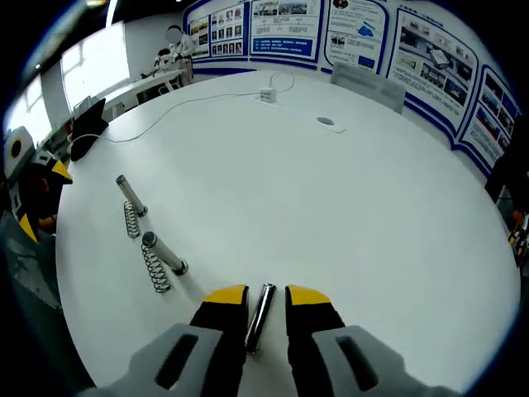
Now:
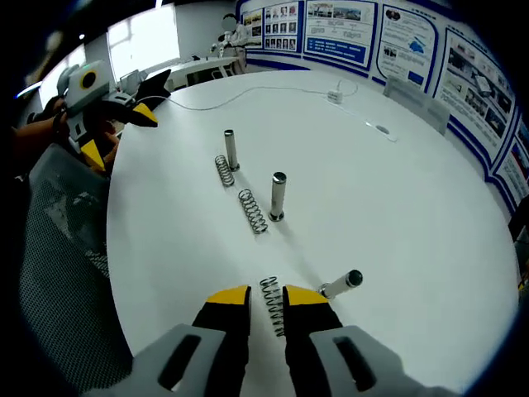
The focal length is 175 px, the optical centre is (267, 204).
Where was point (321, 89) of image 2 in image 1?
[254, 90]
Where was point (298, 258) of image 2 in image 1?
hidden
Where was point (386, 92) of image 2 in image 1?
[333, 80]
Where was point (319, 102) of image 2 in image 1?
[252, 105]
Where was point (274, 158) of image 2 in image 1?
[184, 189]
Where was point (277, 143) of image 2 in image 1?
[190, 168]
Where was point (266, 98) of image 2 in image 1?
[193, 112]
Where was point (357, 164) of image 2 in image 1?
[285, 173]
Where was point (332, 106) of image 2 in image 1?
[267, 106]
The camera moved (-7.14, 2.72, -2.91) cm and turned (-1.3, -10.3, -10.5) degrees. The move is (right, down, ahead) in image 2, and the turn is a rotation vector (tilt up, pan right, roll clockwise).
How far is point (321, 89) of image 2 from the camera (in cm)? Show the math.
Same point in image 1: (254, 90)
Lens distortion: too large to triangulate
Depth ≈ 51.0 cm
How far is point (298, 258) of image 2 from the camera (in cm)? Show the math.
Same point in image 1: hidden, so can't triangulate
Depth ≈ 15.8 cm
